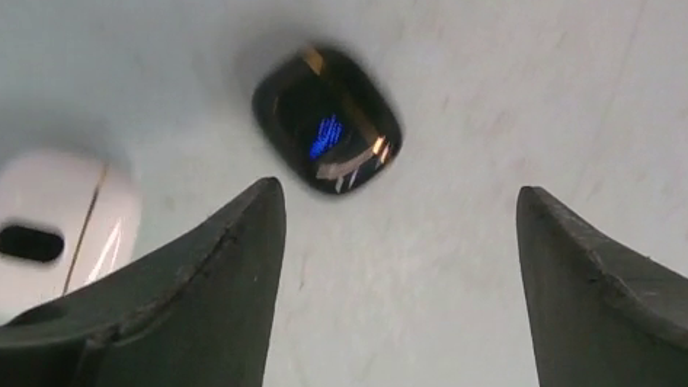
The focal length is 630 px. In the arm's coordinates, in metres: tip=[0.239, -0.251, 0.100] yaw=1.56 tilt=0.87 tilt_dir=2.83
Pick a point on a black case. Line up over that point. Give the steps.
Black case: pixel (329, 118)
Where the gripper would land: (329, 163)
Error right in the image ≈ 0.001 m
Error up in the image ≈ 0.016 m
Image right, in the arm's axes = (cos(yaw), sin(yaw)) = (cos(1.56), sin(1.56)) = (0.011, 1.000)
Image up, in the arm's axes = (-sin(yaw), cos(yaw)) = (-1.000, 0.011)
Move = error right · image right + error up · image up = 0.001 · (0.011, 1.000) + 0.016 · (-1.000, 0.011) = (-0.016, 0.001) m
New position = tip + move = (0.239, -0.251) + (-0.016, 0.001) = (0.223, -0.250) m
Distance to move = √((-0.016)² + 0.001²) = 0.016 m
Lined up before moving (within 0.02 m)? 0.016 < 0.02, so yes
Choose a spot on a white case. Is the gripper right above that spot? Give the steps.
White case: pixel (53, 230)
Where the gripper would land: (329, 163)
Error right in the image ≈ -0.086 m
Error up in the image ≈ -0.017 m
Image right, in the arm's axes = (cos(yaw), sin(yaw)) = (cos(1.56), sin(1.56)) = (0.011, 1.000)
Image up, in the arm's axes = (-sin(yaw), cos(yaw)) = (-1.000, 0.011)
Move = error right · image right + error up · image up = -0.086 · (0.011, 1.000) + (-0.017) · (-1.000, 0.011) = (0.016, -0.086) m
New position = tip + move = (0.239, -0.251) + (0.016, -0.086) = (0.255, -0.337) m
Distance to move = √(0.016² + (-0.086)²) = 0.087 m
Lined up (within 0.02 m)? 0.087 ≥ 0.02, so no
